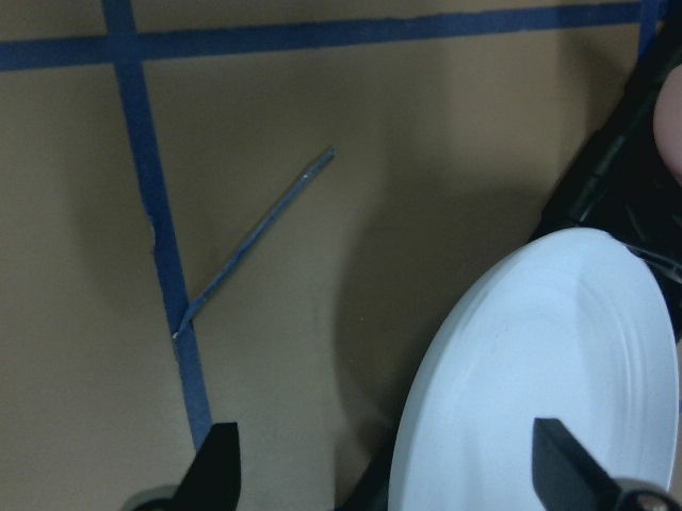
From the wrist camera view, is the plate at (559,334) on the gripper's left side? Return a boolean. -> false
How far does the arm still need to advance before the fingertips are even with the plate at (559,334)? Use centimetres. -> 8.1 cm
